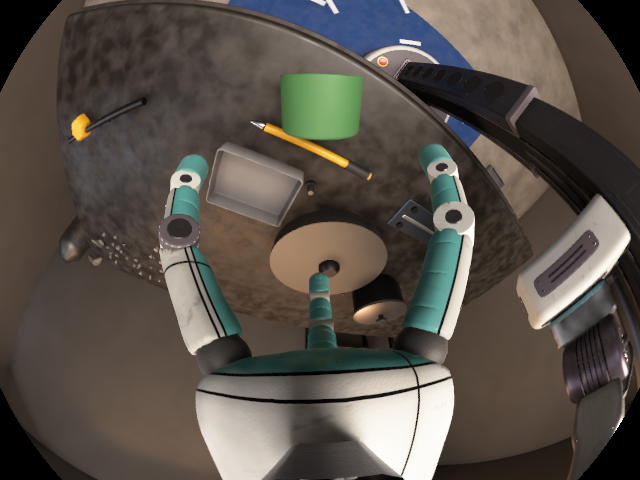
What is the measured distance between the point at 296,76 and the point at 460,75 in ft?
1.55

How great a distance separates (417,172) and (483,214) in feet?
0.95

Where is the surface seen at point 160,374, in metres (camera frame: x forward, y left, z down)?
(1.044, 1.196, 1.009)

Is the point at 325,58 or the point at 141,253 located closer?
the point at 325,58

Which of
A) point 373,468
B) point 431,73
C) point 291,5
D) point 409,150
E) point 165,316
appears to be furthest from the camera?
point 165,316

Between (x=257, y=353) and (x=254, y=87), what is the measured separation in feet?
6.05

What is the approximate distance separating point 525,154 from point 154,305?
7.359 ft

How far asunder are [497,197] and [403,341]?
0.64m

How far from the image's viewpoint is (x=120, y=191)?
385 millimetres

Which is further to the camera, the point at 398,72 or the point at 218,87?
the point at 398,72

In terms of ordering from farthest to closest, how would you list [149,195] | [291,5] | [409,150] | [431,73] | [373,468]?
[291,5] > [431,73] > [149,195] > [409,150] > [373,468]

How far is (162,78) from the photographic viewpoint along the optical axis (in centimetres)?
22.7

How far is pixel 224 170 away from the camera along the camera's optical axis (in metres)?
0.39

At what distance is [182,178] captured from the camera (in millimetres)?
73

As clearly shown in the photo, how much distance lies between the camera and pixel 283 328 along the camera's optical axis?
1.87 m

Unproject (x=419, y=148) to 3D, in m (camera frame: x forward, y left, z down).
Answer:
(0.364, -0.198, -0.182)

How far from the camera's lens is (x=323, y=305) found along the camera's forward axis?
0.446 ft

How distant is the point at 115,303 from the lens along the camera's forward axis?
1.12 m

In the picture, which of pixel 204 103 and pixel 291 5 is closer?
pixel 204 103

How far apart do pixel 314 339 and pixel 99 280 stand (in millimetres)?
2204

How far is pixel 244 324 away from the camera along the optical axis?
1.70 meters

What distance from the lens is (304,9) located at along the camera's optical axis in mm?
578

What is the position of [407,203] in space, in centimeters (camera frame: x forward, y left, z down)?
(45.6, -20.1, -8.4)
